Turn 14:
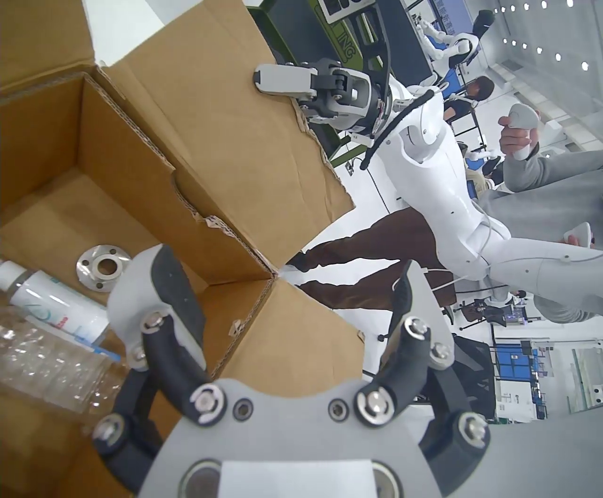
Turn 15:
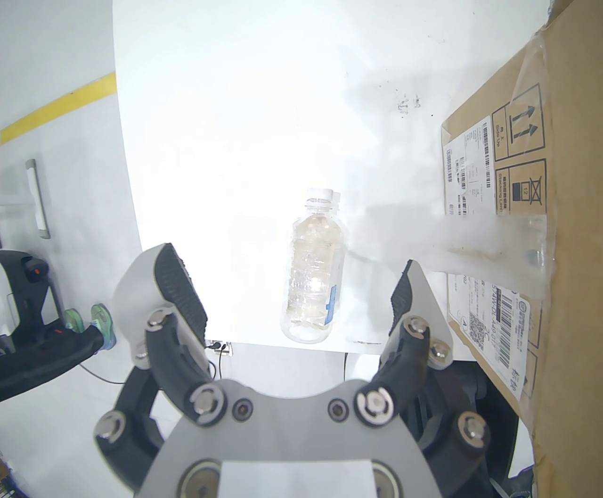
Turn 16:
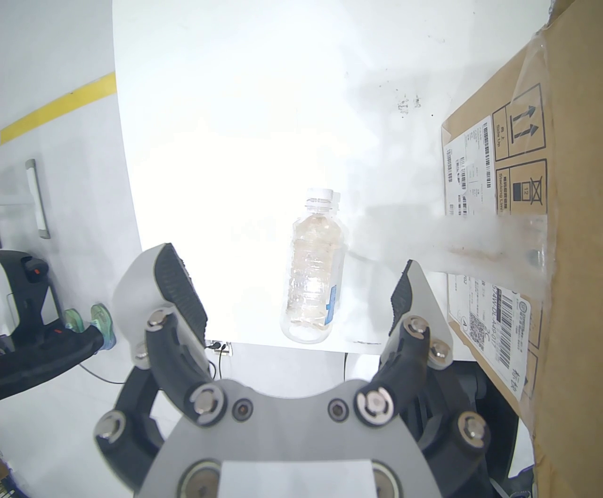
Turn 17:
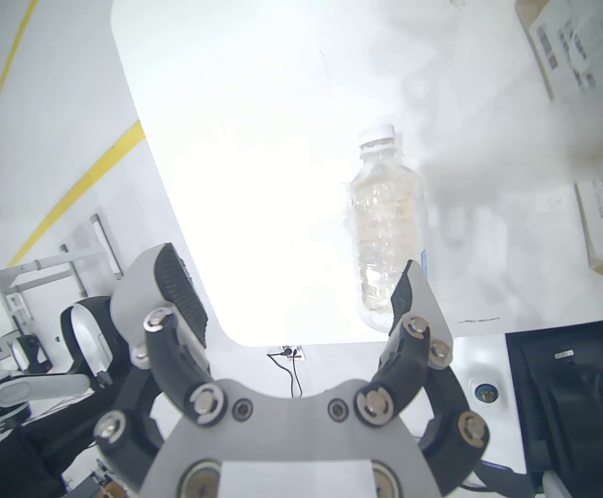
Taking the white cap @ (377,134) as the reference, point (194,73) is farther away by 9.8 cm.
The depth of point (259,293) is 33.1 cm.
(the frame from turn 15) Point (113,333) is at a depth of 130.7 cm.
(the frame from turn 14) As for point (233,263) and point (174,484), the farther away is point (233,263).
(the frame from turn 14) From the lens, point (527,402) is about 349.0 cm away.
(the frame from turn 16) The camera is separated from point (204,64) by 28.9 cm.
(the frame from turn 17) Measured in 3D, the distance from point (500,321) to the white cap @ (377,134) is 22.4 cm.
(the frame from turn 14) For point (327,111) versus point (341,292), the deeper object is point (341,292).
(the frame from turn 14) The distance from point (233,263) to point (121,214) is 16.7 cm.
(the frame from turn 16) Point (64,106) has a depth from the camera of 108.8 cm.
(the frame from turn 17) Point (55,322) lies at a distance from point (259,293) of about 317.8 cm.
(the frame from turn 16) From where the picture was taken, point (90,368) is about 143.9 cm away.
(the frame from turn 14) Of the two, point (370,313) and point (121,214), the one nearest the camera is point (121,214).
